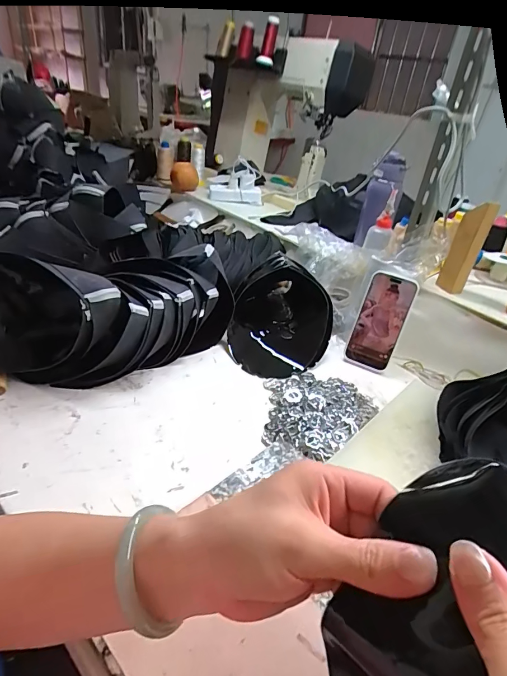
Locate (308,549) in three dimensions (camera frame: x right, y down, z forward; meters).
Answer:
(0.025, 0.097, 0.185)

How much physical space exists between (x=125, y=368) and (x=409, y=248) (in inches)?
21.29

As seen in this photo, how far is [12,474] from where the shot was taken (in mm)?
458

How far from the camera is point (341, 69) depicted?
114.1cm

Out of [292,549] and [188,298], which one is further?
[188,298]

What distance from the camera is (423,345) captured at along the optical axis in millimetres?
816

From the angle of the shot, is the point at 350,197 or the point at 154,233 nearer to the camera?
the point at 154,233

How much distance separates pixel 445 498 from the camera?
8.36 inches

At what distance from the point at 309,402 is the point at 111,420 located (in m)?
0.282

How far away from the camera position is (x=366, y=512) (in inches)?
8.44

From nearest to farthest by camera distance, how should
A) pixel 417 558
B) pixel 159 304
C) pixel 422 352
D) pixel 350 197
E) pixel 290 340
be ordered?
1. pixel 417 558
2. pixel 159 304
3. pixel 290 340
4. pixel 422 352
5. pixel 350 197

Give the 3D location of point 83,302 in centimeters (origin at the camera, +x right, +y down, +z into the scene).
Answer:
(-23.1, -4.8, 54.8)

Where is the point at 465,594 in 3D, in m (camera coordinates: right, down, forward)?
(0.083, 0.100, 0.158)

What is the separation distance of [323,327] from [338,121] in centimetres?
85.9

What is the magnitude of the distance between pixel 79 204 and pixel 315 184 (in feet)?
2.407

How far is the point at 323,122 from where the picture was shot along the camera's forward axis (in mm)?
1250

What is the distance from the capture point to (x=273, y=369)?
2.222 feet

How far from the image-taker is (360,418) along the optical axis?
1.889 ft

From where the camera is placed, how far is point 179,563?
0.680ft

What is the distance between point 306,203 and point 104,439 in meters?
0.932

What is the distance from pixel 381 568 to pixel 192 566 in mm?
92

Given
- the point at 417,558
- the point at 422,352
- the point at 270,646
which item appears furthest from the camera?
the point at 422,352

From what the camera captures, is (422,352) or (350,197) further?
(350,197)
